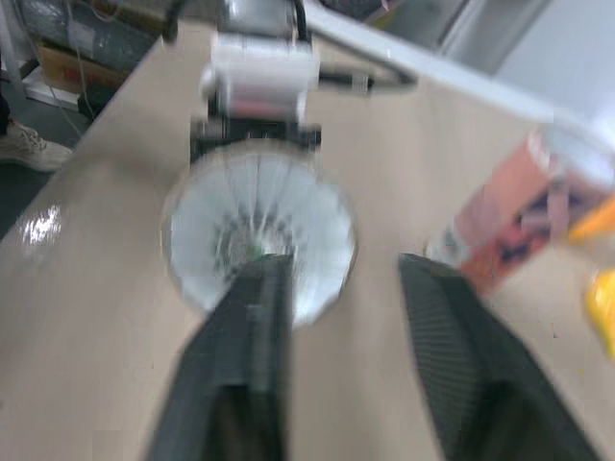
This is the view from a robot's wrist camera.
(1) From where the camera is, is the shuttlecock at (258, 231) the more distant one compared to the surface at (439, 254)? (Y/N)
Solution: N
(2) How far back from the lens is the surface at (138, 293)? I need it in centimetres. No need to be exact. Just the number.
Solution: 24
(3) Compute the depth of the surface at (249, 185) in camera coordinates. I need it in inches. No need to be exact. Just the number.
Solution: 6
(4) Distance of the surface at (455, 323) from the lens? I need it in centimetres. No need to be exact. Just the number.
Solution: 7
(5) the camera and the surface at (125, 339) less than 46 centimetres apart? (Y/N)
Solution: Y
